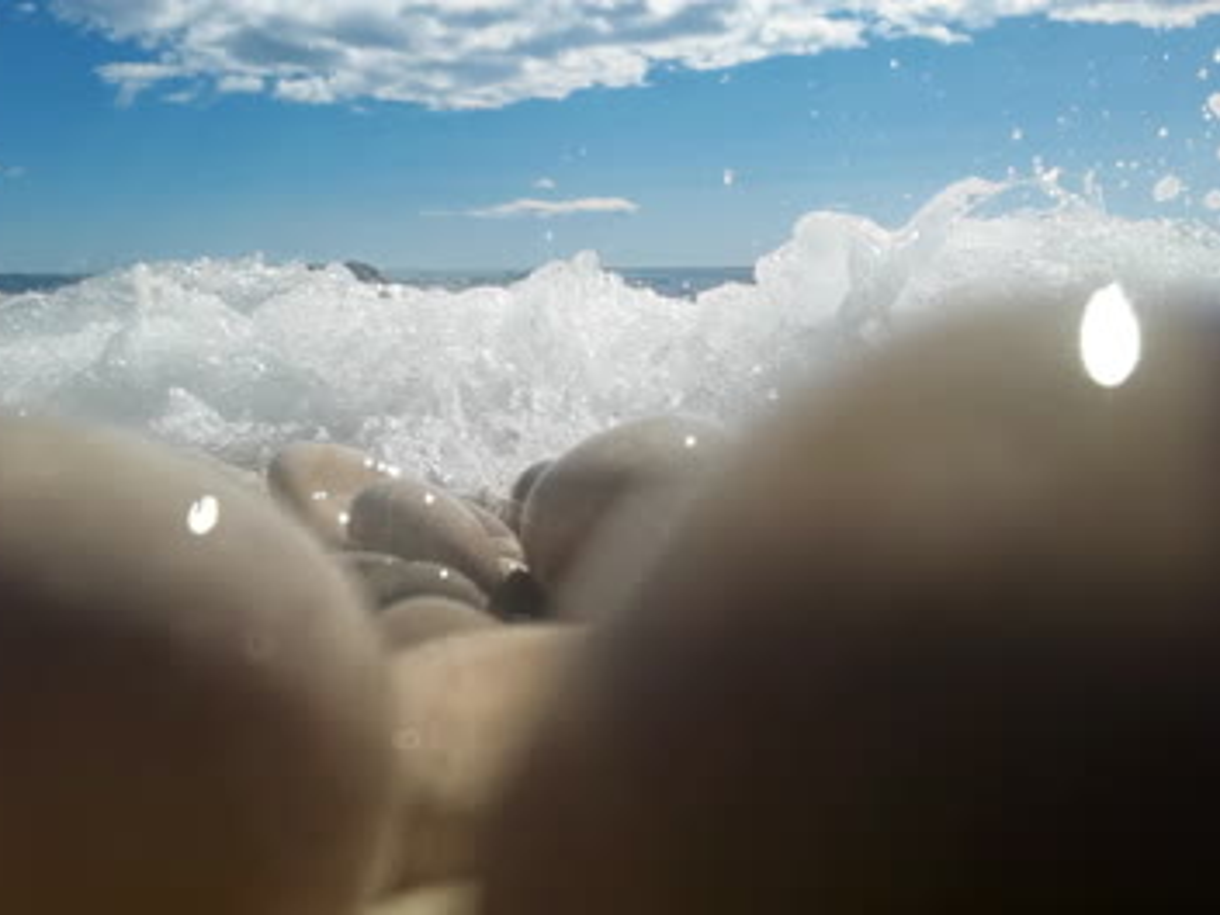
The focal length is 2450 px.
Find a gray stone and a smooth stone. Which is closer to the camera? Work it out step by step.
Gray stone: at (611, 486), depth ~ 62.2 cm
Smooth stone: at (466, 739), depth ~ 44.3 cm
Depths: 44.3 < 62.2
Closer: smooth stone
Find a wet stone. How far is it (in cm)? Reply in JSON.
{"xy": [428, 528], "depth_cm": 68.5}
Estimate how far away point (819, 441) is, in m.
0.377
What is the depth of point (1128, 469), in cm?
36.7
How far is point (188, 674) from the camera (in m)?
0.392
